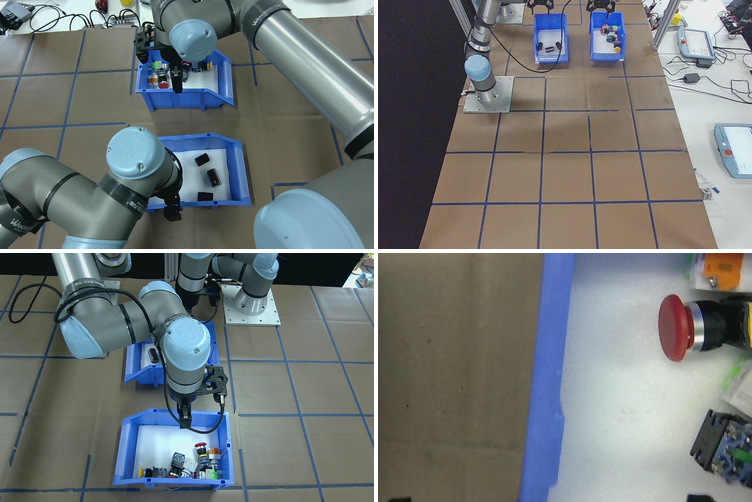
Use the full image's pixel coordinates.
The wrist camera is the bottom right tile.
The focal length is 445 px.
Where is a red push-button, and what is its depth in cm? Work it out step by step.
Position in the image: (681, 327)
Opposite edges: (674, 294), (674, 360)
Size in the image = 360 - 294 = 66 px
Physical size ≈ 3.7 cm
Distance from the camera = focal length · physical size / size in the image = 445 · 3.7 / 66 = 24.9 cm
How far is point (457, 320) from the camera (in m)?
0.301
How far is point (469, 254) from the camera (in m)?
0.296
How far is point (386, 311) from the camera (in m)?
0.304
